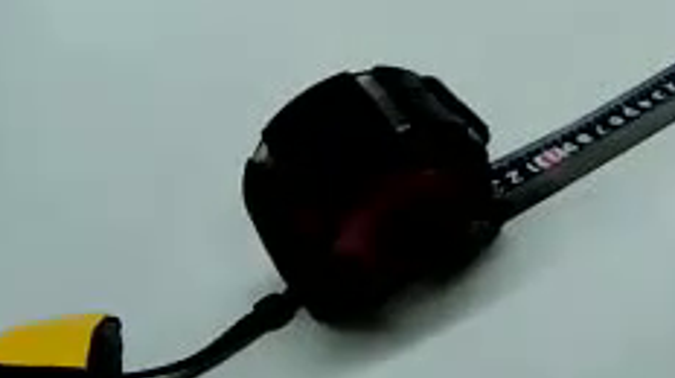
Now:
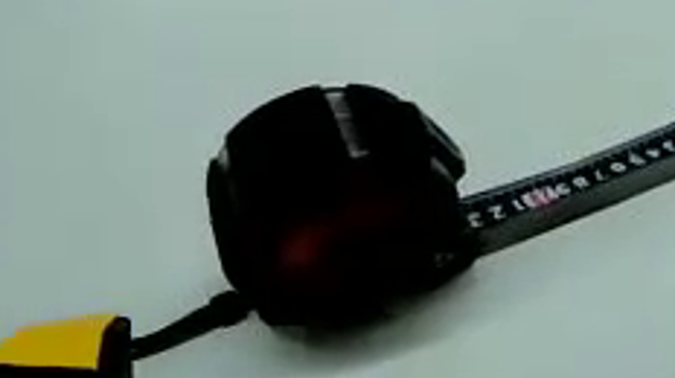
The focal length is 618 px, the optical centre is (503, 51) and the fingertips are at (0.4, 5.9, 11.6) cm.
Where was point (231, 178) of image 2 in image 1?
[275, 174]
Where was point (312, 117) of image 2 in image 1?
[351, 100]
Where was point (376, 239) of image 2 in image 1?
[420, 214]
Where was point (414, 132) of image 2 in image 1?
[444, 103]
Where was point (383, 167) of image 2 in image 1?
[424, 139]
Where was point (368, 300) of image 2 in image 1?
[410, 280]
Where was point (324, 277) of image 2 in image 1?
[373, 261]
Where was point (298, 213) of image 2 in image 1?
[349, 198]
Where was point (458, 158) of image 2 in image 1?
[483, 125]
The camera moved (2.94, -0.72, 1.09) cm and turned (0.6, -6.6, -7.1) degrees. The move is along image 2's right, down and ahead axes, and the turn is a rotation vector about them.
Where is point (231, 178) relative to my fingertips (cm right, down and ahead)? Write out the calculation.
Match in image 1: (275, 174)
Lens distortion: too large to triangulate
Estimated depth ≈ 17.9 cm
Right of the camera ≈ -8.6 cm
Down from the camera ≈ 4.0 cm
Offset = (right, down, depth) - fingertips = (-8.6, 4.0, 17.9) - (0.4, 5.9, 11.6) = (-9.0, -1.9, 6.3) cm
Is that point where the fingertips would close? no
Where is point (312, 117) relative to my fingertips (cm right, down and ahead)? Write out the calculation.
Match in image 1: (351, 100)
Lens distortion: small
Without the rotation = (351, 100) rotated by (-0.6, 6.6, 7.1) degrees = (419, 91)
Shift in x = 419 - 312 = 107 px
Pixels from centre = 419 - 503 = -84 px
Depth = (focal length * move right - pixels from centre * move ahead) / shift = (618 * 2.94 - (-84) * 1.09) / 107 = (1816.92 - (-91.56)) / 107 = 1908.48 / 107 = 17.8 cm
Right of the camera ≈ -5.7 cm
Down from the camera ≈ 2.0 cm
Offset = (right, down, depth) - fingertips = (-5.7, 2.0, 17.8) - (0.4, 5.9, 11.6) = (-6.1, -3.9, 6.2) cm
Is that point where the fingertips would close? no
